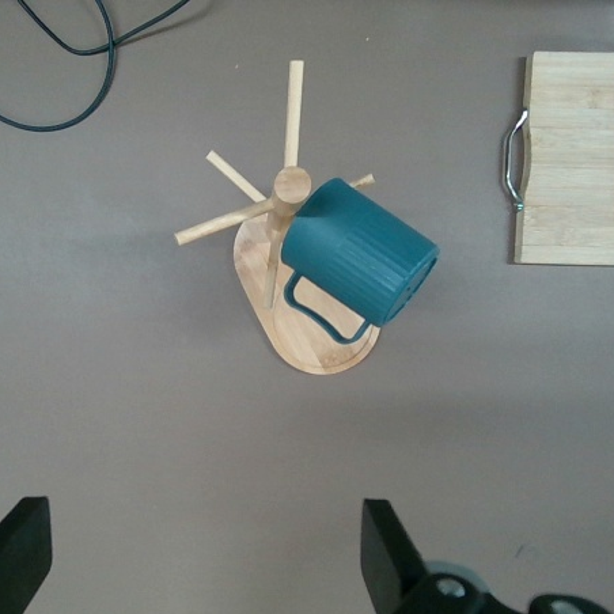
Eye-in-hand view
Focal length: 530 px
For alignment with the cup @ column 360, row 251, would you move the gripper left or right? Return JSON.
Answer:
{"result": "right"}
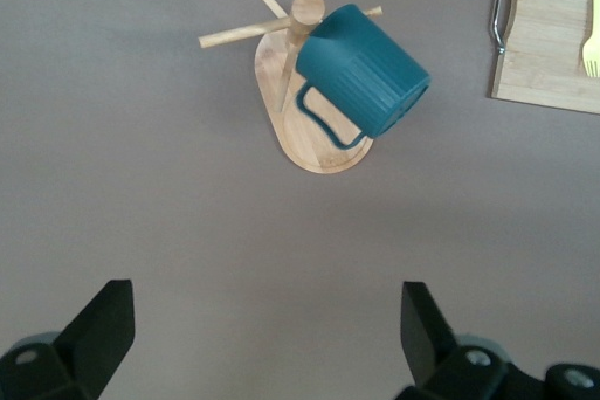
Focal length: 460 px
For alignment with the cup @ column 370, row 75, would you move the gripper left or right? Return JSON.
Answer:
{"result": "right"}
